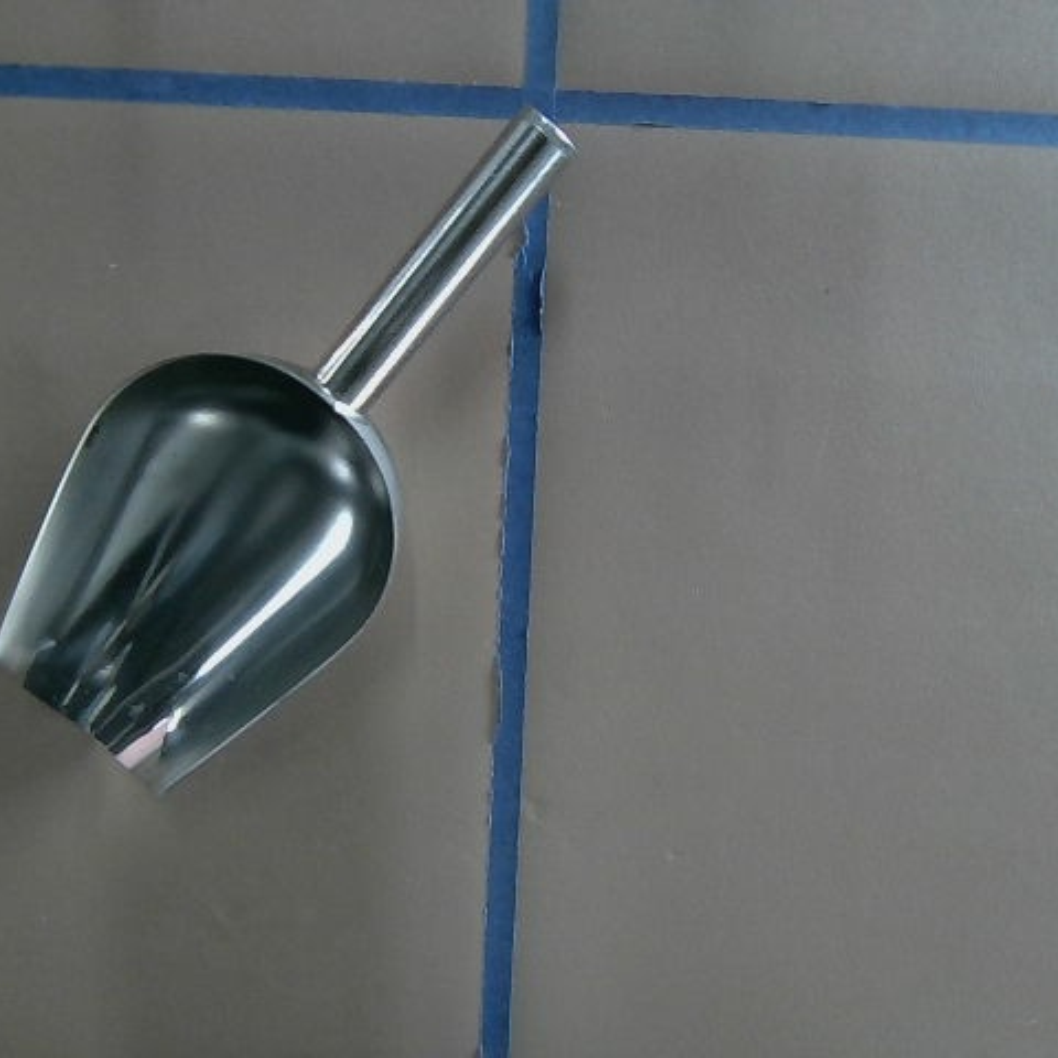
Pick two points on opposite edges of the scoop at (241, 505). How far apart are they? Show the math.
Physical size ≈ 23.3 cm
Opposite edges: (72, 720), (547, 118)
Size in the image = sqrt((547 - 72)^2 + (720 - 118)^2) = 767 px
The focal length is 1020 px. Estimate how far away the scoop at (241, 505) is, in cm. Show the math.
Distance from the camera = focal length * physical size / size in the image = 1020 * 23.3 / 767 = 31.0 cm
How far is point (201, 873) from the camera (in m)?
0.346
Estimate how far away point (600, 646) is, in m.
0.339
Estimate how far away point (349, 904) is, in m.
0.347
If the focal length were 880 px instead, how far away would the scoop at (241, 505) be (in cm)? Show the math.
Distance from the camera = focal length * physical size / size in the image = 880 * 23.3 / 767 = 26.7 cm
